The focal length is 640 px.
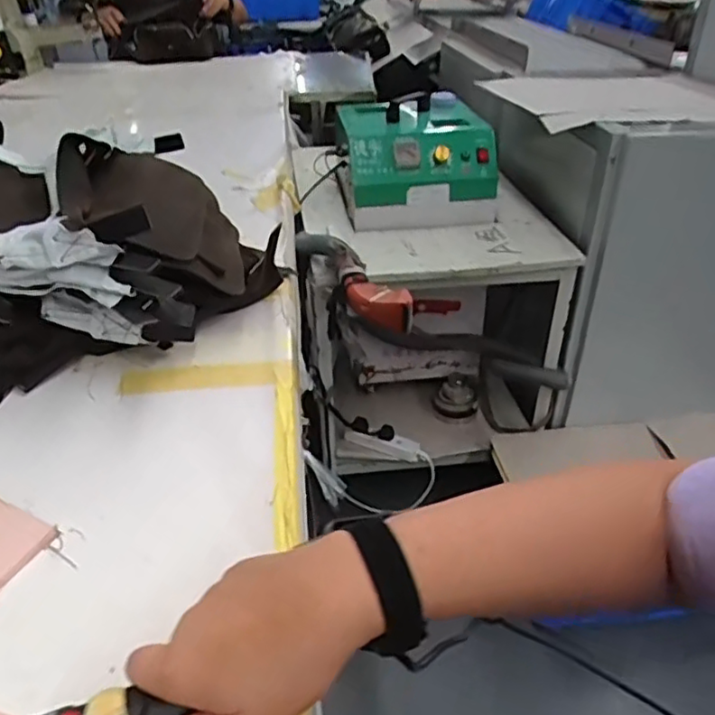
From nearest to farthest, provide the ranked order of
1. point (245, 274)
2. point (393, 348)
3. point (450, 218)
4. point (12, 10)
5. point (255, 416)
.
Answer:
point (255, 416), point (245, 274), point (450, 218), point (393, 348), point (12, 10)

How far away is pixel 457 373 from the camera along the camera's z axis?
1.517 meters

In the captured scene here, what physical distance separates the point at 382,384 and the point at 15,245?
104.7 centimetres

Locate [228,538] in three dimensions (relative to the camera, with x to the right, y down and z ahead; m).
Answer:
(-0.097, 0.137, 0.481)

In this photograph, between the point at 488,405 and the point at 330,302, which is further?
the point at 488,405

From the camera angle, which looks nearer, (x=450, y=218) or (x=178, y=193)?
(x=178, y=193)

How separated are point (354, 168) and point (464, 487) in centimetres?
75.0

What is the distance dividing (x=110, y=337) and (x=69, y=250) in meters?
0.097

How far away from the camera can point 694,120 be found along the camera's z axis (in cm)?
127.6

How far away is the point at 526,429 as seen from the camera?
145.8 cm

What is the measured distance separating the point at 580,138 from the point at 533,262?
263 mm

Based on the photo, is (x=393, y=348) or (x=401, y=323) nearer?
(x=401, y=323)

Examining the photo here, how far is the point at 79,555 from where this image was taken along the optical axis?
1.548 ft

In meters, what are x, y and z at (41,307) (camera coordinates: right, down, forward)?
(-0.310, -0.049, 0.624)

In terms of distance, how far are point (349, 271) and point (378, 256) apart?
24.1 cm

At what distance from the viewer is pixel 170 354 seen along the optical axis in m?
0.688

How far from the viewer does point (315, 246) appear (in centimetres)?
114.0

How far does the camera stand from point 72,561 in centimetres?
46.7

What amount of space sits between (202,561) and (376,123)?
3.401 ft

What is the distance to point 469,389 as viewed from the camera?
154.7cm

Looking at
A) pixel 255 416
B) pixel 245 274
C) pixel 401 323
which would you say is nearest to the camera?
pixel 255 416

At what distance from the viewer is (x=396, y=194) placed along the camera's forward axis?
4.184 feet

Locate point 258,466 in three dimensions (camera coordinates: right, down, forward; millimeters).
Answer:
(-85, 93, 548)
